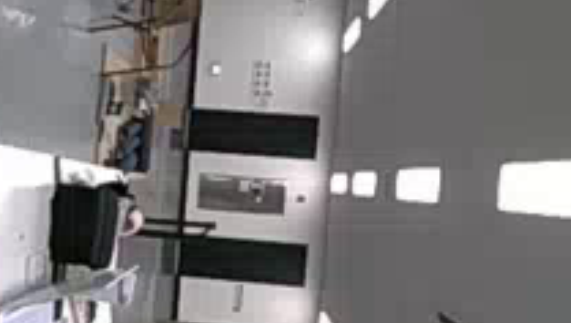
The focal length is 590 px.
The point at (321, 302) is how far from the camera?
Around 8.95 m.
Estimate how far from the lens the point at (493, 239) is.
Around 3.74 m.
Along the viewing direction, how far away is the point at (252, 173)?
Around 8.97 m.
which one is more distant the point at (64, 280) or the point at (225, 275)
The point at (225, 275).
Along the viewing direction, how far away is the point at (72, 53)?
Around 3.77 m.
Check: the point at (105, 108) nearer than 9 m to camera? (Y/N)
Y.
How far apart are the point at (321, 302) and the point at (72, 53) in real space, point to point?
Around 6.21 m.
